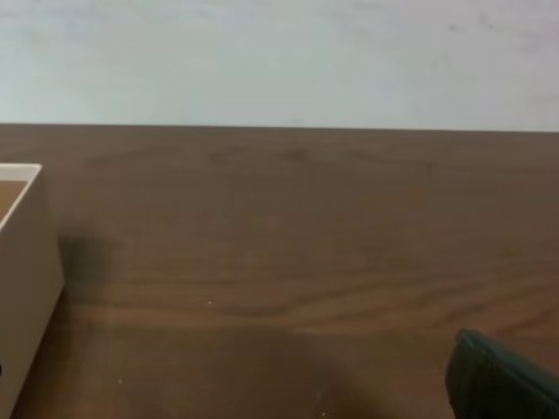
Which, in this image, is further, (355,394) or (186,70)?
(186,70)

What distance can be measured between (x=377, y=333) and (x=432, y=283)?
75mm

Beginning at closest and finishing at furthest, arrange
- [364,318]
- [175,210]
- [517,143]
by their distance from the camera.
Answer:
[364,318], [175,210], [517,143]

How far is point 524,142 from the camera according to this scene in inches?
24.38

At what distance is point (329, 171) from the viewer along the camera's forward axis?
521 millimetres

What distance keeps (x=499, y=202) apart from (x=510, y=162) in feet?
0.320

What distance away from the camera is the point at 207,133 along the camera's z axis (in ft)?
1.894

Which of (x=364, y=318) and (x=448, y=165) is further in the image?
(x=448, y=165)

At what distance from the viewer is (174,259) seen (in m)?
0.376

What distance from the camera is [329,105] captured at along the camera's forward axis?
0.599 m

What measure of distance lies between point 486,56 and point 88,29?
18.39 inches

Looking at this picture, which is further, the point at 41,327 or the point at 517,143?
the point at 517,143

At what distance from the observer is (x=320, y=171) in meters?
0.519

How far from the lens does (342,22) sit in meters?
0.543

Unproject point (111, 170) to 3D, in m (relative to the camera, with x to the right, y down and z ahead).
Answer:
(-0.180, -0.042, 0.487)

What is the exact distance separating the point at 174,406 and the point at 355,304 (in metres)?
0.149

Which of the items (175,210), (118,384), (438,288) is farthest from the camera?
(175,210)

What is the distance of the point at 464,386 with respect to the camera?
96mm

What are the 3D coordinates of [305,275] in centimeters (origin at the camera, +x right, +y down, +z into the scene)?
(1.9, 5.1, 37.7)

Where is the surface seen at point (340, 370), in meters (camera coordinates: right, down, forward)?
(0.037, 0.099, 0.304)

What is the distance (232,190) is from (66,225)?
16.2 cm

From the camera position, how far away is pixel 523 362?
8.4 cm

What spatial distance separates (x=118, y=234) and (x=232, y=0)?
0.962ft
